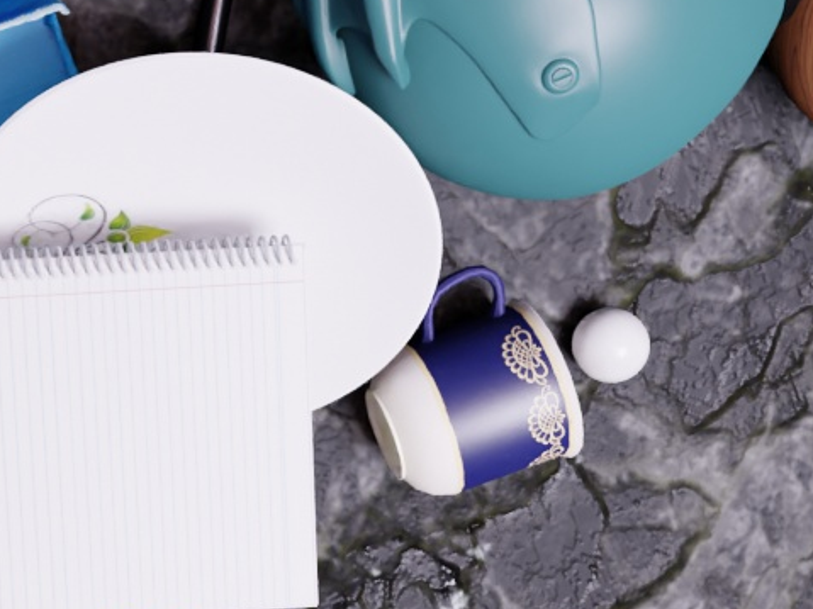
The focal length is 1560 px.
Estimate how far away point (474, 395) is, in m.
0.757
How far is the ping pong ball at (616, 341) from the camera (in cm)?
83.8
